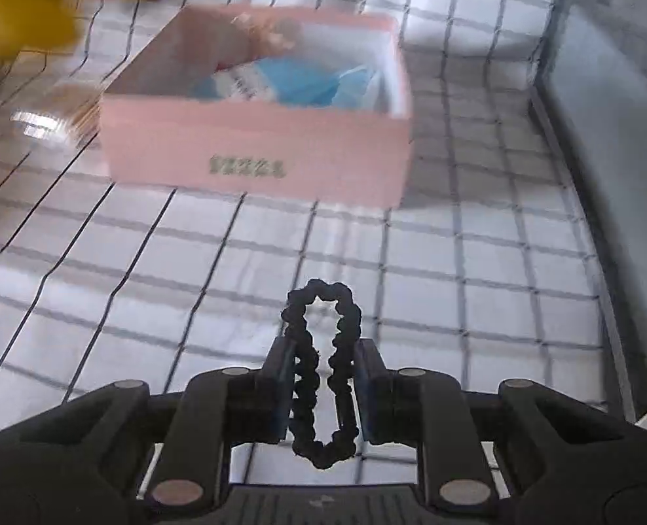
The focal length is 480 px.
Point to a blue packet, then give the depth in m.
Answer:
(282, 84), 0.343 m

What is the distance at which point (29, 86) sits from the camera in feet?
1.376

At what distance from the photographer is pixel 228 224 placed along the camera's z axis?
0.297m

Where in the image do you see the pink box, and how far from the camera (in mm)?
(259, 133), 288 mm

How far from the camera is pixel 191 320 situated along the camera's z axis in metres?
0.244

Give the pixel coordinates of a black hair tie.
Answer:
[321, 369]

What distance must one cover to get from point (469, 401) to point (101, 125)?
0.288m

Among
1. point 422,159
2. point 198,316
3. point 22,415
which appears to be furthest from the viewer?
point 422,159

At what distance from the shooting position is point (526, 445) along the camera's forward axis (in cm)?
6.9

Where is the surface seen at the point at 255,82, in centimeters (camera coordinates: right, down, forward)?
(-5.0, -13.1, 33.9)

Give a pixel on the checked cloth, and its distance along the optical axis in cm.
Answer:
(197, 264), 27.2 cm

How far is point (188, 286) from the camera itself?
26.0 centimetres

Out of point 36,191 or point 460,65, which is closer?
point 36,191

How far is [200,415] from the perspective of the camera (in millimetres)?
77

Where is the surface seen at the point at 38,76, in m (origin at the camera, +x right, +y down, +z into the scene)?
(-0.306, -0.198, 0.438)

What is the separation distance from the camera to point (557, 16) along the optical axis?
390mm

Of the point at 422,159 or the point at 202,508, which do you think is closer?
the point at 202,508

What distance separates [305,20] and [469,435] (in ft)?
1.407

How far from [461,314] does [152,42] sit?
29.7cm

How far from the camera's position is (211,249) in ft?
0.922

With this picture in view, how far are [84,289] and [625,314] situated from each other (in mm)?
295
